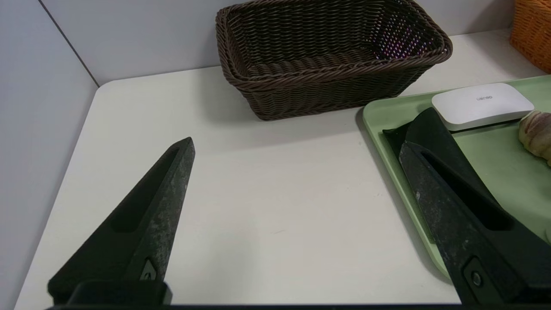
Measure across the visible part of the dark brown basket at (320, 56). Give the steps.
Physical span ≈ 29.4 cm
Edges: (221, 65), (445, 34)
Span in the image = √((445 - 221)² + (65 - 34)²) = 226 px
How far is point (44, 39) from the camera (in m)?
0.385
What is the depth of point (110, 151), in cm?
40.0
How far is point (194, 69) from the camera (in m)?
0.515
